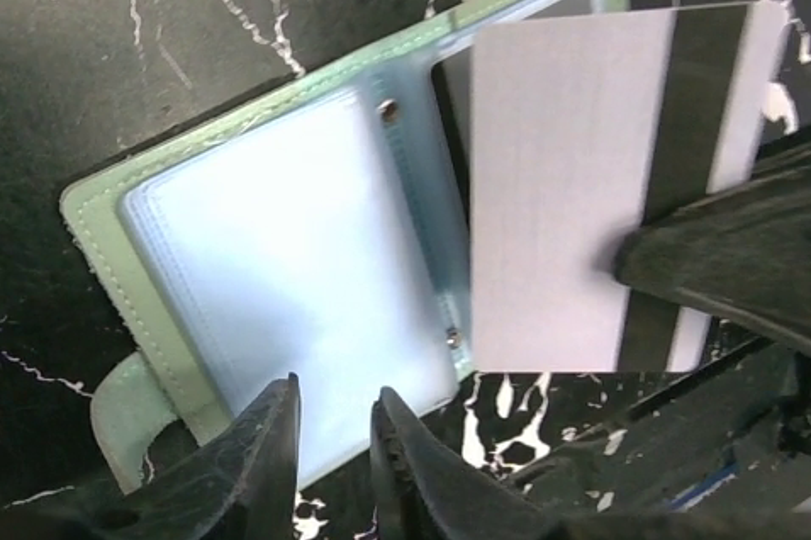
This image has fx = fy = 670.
In the gripper's forward direction, the gap from the tips to the card holder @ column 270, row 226 measures 33 millimetres.
The Euclidean distance from the gripper fingertips to the white credit card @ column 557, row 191 is 65 millimetres.
I need to move sideways to line up with the card holder, and the move is 15 millimetres left.
